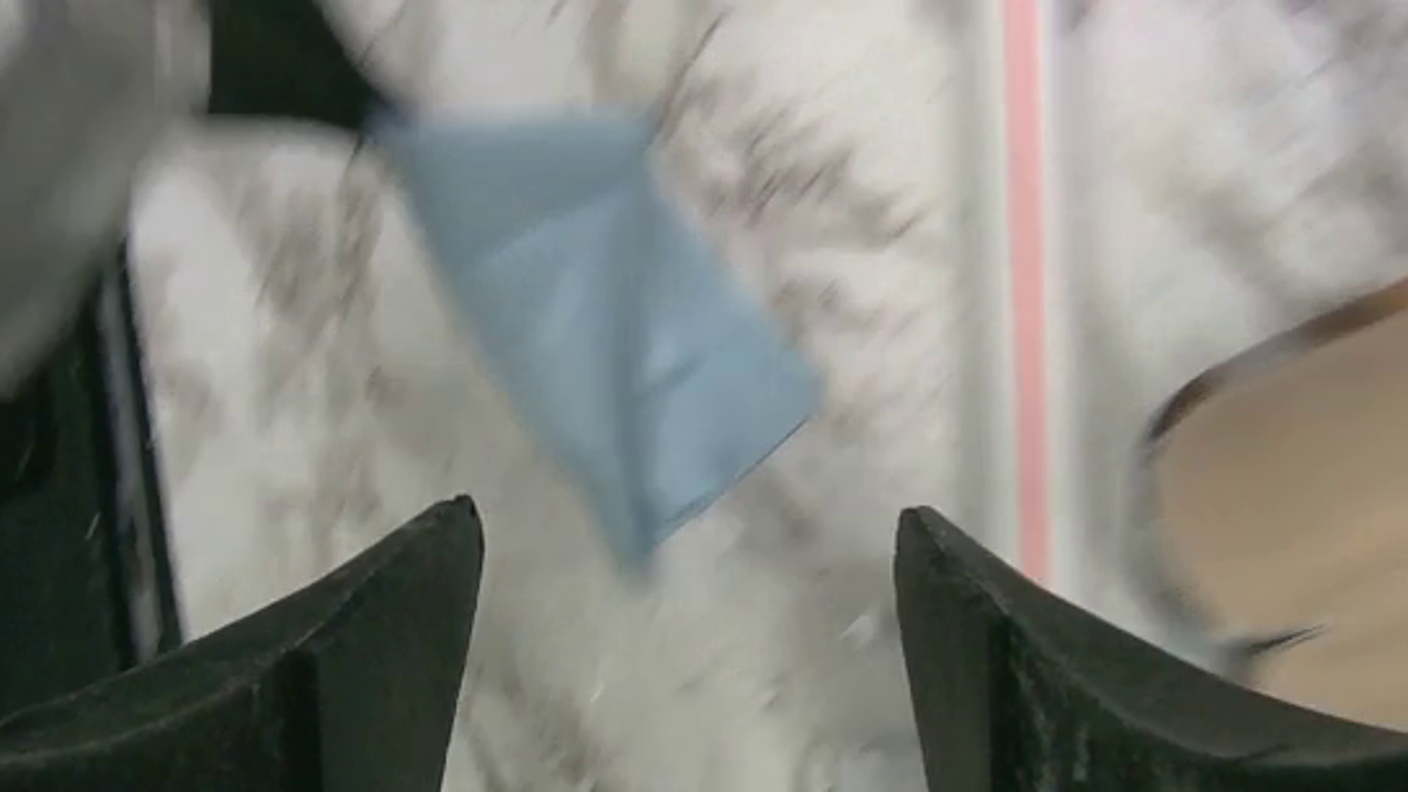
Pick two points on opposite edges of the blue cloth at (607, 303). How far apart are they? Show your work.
Physical size ~ 10.6 cm
Edge pixels: (490, 122), (727, 488)
Apparent size = sqrt((727 - 490)**2 + (488 - 122)**2) = 436 px
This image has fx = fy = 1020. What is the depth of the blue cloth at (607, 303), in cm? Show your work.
Distance = focal length * physical size / apparent size = 1020 * 10.6 / 436 = 24.8 cm
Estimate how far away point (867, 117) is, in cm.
28.0
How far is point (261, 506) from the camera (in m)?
0.29
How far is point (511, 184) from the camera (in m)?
0.24
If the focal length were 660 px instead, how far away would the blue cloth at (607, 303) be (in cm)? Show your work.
Distance = focal length * physical size / apparent size = 660 * 10.6 / 436 = 16.0 cm
